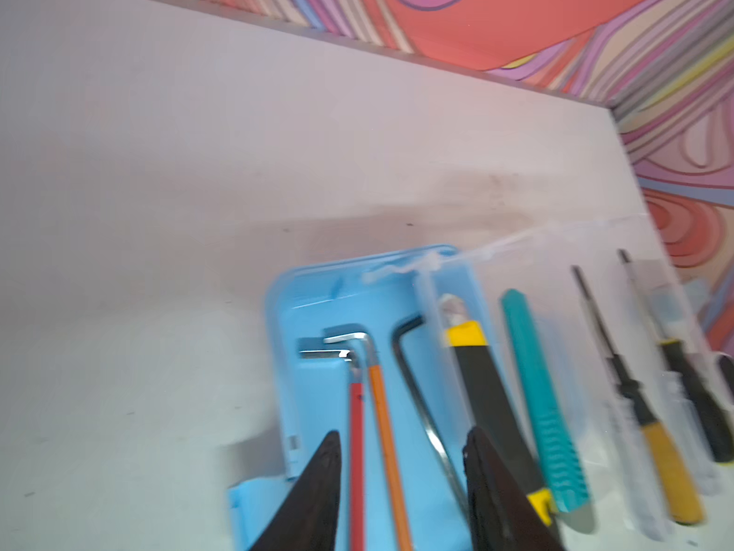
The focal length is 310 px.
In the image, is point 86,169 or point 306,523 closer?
point 306,523

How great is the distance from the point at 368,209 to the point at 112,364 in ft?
0.742

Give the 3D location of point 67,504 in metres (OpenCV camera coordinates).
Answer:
(-0.173, 0.126, 0.208)

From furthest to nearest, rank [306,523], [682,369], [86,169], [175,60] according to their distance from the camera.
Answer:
[175,60] > [86,169] > [682,369] > [306,523]

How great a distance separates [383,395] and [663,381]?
216 millimetres

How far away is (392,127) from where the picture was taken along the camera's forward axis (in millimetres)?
359

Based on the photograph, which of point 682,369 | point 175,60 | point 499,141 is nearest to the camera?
point 682,369

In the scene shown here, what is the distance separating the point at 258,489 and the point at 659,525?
9.51 inches

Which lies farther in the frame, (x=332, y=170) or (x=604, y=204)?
(x=604, y=204)

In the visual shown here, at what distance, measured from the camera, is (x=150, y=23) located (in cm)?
31.4

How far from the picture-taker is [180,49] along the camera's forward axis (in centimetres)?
31.4

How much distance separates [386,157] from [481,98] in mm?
190

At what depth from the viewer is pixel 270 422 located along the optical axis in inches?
9.59

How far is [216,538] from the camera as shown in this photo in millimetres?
218

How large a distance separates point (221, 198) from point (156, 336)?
0.371 feet

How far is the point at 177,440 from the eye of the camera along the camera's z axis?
0.748 ft

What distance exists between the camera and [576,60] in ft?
1.500

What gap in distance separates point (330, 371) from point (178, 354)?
108mm

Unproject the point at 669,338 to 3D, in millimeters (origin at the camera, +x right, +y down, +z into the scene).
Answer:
(240, 47, 222)

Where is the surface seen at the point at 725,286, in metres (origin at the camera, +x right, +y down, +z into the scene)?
(0.548, 0.016, 0.416)

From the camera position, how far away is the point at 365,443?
0.828 ft

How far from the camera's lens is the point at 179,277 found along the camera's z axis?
0.257m

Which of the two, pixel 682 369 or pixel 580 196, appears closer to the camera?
pixel 682 369
